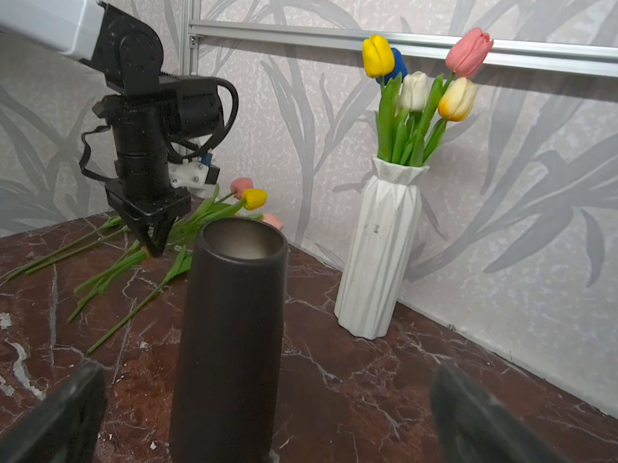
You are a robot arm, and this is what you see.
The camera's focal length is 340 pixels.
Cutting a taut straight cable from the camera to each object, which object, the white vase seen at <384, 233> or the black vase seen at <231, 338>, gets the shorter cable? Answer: the black vase
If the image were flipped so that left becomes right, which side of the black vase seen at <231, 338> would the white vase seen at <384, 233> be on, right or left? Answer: left
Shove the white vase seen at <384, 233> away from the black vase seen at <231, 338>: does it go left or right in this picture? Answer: right
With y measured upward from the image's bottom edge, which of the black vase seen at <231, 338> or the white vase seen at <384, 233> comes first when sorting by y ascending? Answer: the black vase
